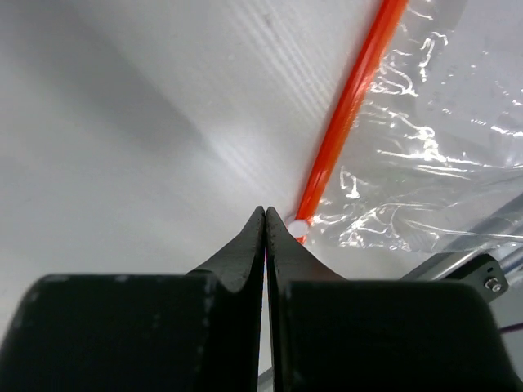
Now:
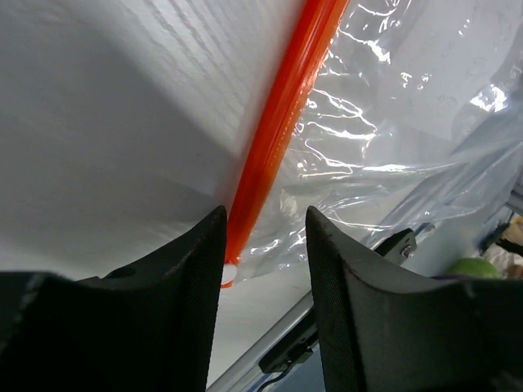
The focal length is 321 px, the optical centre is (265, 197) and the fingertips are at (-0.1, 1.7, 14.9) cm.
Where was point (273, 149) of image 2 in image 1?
[337, 140]
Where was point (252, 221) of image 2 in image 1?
[321, 190]
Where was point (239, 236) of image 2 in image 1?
[312, 200]
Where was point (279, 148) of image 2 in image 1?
[341, 139]
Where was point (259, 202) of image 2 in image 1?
[326, 176]
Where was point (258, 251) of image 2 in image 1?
[325, 220]
